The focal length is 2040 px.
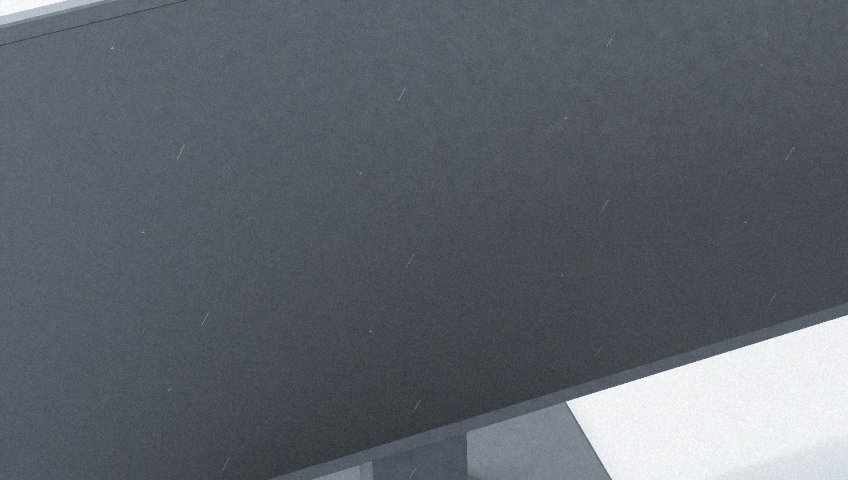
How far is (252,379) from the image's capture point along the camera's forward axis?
1014 mm

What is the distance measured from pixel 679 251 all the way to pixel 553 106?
0.464 ft

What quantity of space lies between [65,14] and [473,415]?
362mm

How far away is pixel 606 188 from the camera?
3.342 ft

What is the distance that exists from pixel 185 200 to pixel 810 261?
0.372m

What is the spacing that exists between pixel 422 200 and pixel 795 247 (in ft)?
0.779

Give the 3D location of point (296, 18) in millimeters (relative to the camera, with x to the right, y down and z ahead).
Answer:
(-55, -95, 881)

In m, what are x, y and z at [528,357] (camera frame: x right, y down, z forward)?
(0.055, 0.062, 1.080)

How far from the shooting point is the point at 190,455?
103.3 cm

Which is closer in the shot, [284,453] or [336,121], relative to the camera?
[336,121]

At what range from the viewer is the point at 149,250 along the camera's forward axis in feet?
3.068

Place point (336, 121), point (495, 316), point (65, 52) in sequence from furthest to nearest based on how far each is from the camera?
1. point (495, 316)
2. point (336, 121)
3. point (65, 52)

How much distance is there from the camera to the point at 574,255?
104.2 centimetres

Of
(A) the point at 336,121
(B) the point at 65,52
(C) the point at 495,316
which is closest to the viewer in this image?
(B) the point at 65,52

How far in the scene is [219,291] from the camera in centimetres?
96.8

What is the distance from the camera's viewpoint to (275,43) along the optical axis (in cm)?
88.5

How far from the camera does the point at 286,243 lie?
96.3 centimetres

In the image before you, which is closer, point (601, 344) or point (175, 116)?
point (175, 116)

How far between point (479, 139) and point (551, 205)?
6.7cm

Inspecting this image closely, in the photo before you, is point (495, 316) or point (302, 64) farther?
point (495, 316)

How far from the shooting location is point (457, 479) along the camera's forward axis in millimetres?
1140

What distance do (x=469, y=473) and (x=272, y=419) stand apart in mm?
173

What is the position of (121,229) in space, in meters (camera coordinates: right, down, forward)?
(-0.136, -0.005, 0.921)
